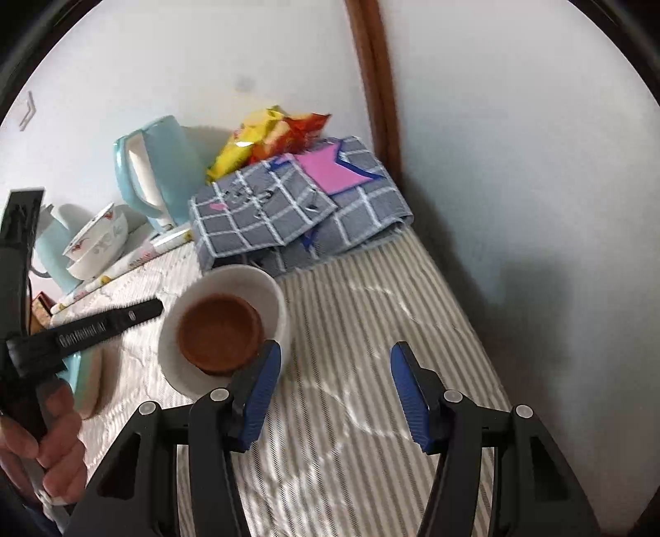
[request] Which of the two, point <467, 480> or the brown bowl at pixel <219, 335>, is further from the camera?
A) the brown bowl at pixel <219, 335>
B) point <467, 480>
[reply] A) the brown bowl at pixel <219, 335>
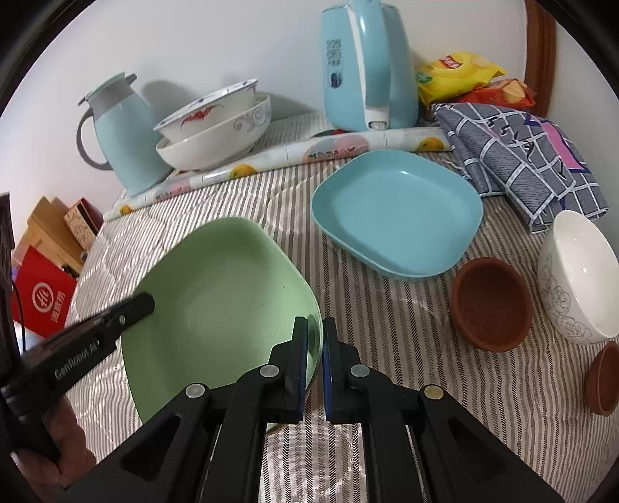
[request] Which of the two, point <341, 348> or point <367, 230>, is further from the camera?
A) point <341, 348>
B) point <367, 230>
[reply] B) point <367, 230>
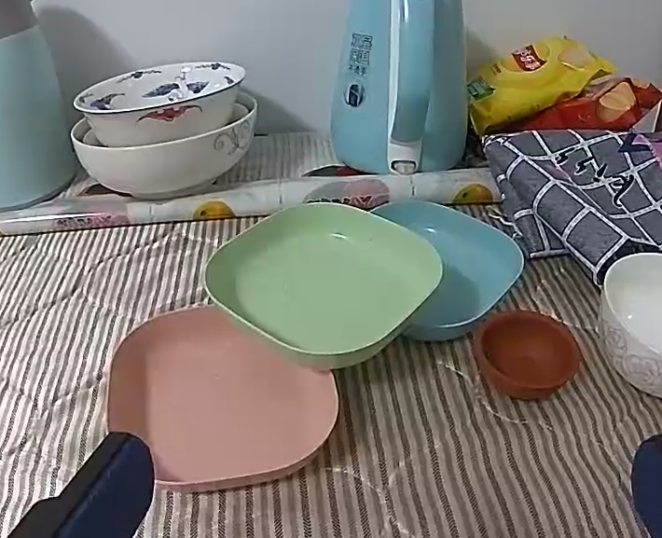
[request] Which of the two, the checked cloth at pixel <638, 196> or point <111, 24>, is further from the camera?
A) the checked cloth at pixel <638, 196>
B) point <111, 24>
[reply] B) point <111, 24>
